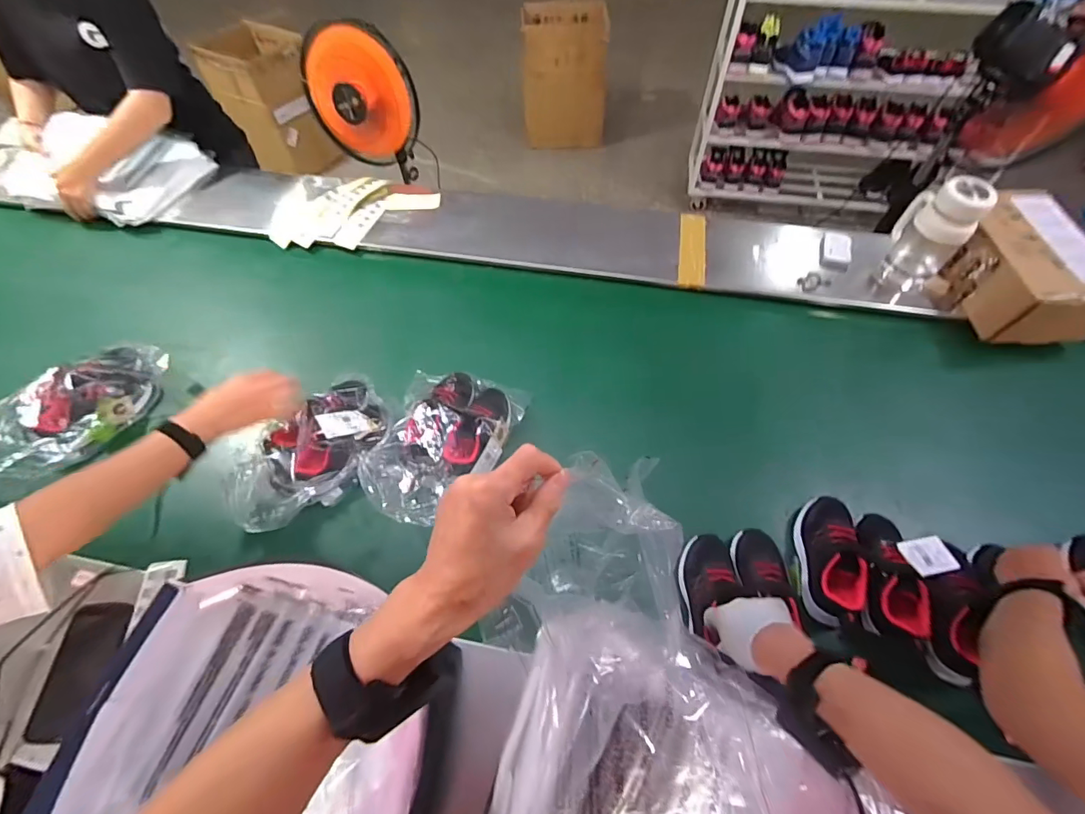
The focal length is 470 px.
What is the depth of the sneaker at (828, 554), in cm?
73.1
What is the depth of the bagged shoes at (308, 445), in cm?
81.9
